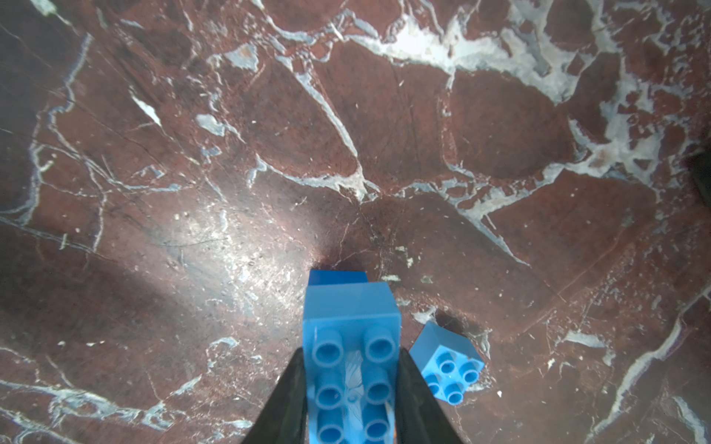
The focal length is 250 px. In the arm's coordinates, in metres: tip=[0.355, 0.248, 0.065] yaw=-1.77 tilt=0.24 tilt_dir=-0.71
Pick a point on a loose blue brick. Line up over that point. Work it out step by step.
Loose blue brick: at (441, 346)
Where the gripper would land: (351, 360)
Offset right in the picture ≈ 0.056 m
Offset up in the picture ≈ -0.026 m (as if seen from straight overhead; perspective puts the point's pixel above the landing spot)
Picture right, in the arm's axes = (cos(yaw), sin(yaw)) = (cos(-1.77), sin(-1.77)) = (-0.198, -0.980)
Picture up, in the arm's axes = (-sin(yaw), cos(yaw)) = (0.980, -0.198)
Move = offset right × picture right + offset up × picture up = 0.056 × (-0.198, -0.980) + (-0.026) × (0.980, -0.198) = (-0.037, -0.050) m
New position = tip + move = (0.355, 0.248) + (-0.037, -0.050) = (0.318, 0.198) m
Length of the move = √((-0.037)² + (-0.050)²) = 0.062 m
Lined up already (within 0.02 m)? 0.062 ≥ 0.02, so no
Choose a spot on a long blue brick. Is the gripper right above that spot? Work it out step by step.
Long blue brick: at (346, 303)
Where the gripper would land: (351, 360)
Offset right in the picture ≈ -0.002 m
Offset up in the picture ≈ 0.026 m
Picture right, in the arm's axes = (cos(yaw), sin(yaw)) = (cos(-1.77), sin(-1.77)) = (-0.198, -0.980)
Picture up, in the arm's axes = (-sin(yaw), cos(yaw)) = (0.980, -0.198)
Move = offset right × picture right + offset up × picture up = -0.002 × (-0.198, -0.980) + 0.026 × (0.980, -0.198) = (0.026, -0.003) m
New position = tip + move = (0.355, 0.248) + (0.026, -0.003) = (0.381, 0.245) m
Length of the move = √(0.026² + (-0.003)²) = 0.026 m
Lined up (within 0.02 m)? 0.026 ≥ 0.02, so no
